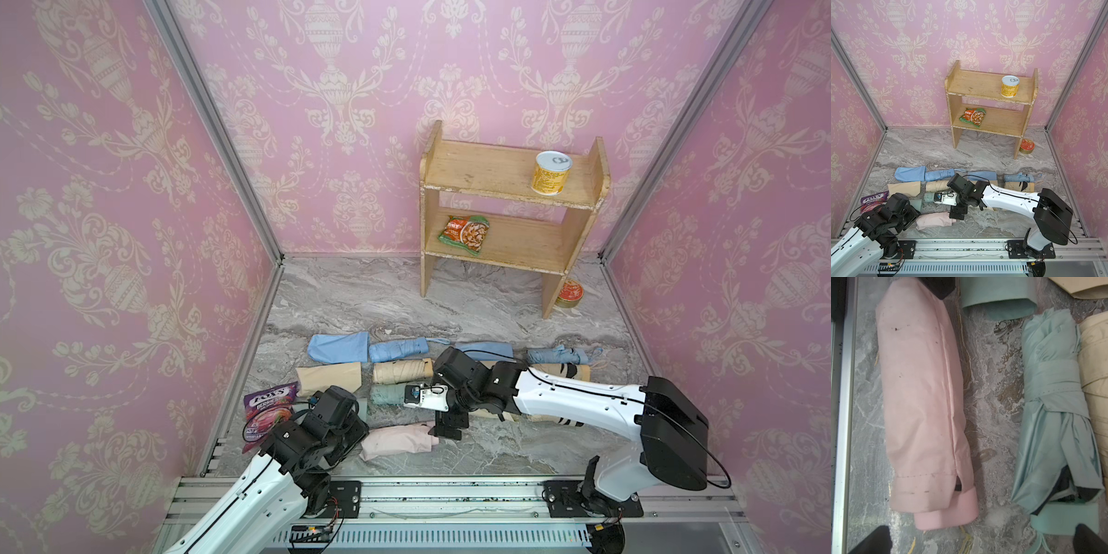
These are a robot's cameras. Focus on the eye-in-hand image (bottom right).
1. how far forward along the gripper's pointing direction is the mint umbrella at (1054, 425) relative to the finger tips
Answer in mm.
68 mm.
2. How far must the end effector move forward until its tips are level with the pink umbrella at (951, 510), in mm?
42 mm.
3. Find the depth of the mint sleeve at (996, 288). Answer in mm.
163 mm.
